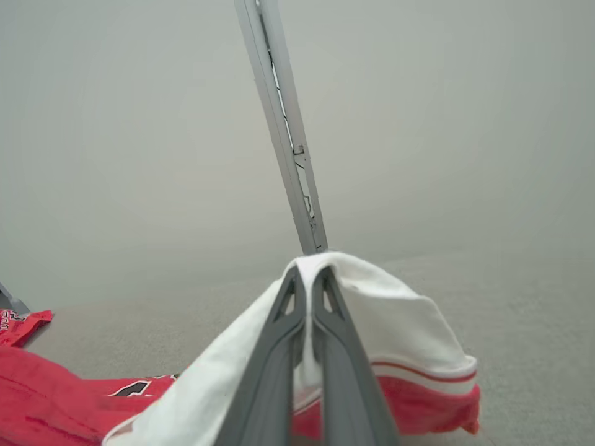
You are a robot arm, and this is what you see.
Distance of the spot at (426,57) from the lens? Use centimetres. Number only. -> 54.9
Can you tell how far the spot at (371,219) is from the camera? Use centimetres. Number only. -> 70.1
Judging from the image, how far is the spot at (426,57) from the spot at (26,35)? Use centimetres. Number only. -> 75.8
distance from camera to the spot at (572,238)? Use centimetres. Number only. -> 64.0
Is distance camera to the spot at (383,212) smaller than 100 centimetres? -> Yes.
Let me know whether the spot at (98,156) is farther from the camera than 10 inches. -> Yes.
